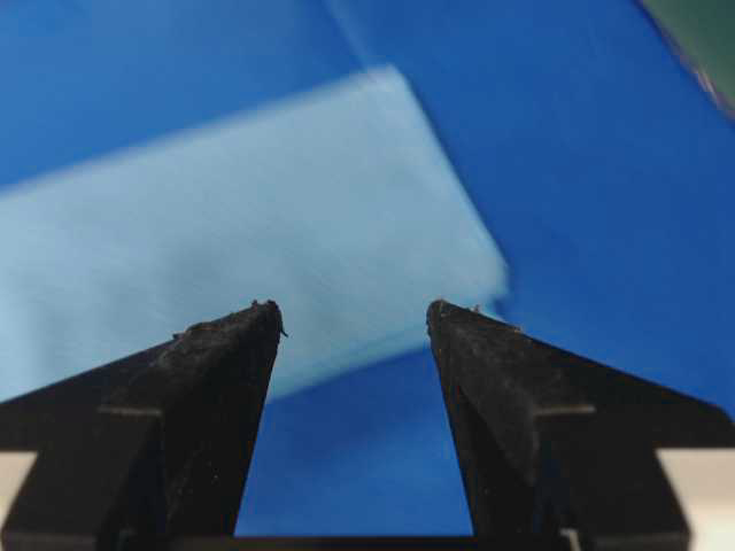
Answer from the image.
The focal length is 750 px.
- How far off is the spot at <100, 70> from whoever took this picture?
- Around 396mm.
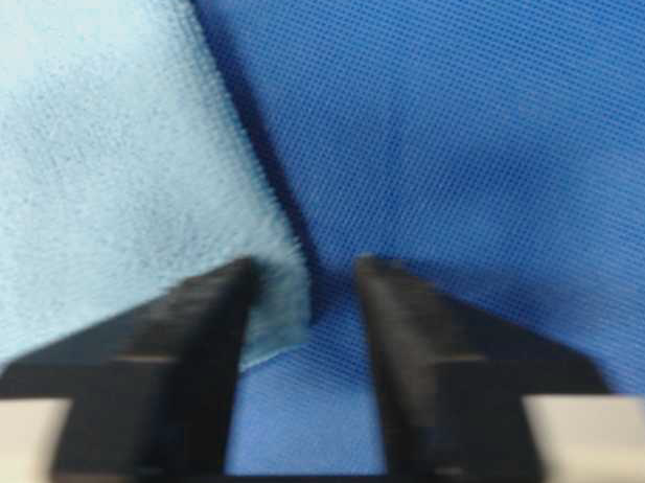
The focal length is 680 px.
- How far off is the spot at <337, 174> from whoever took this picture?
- Around 161mm.
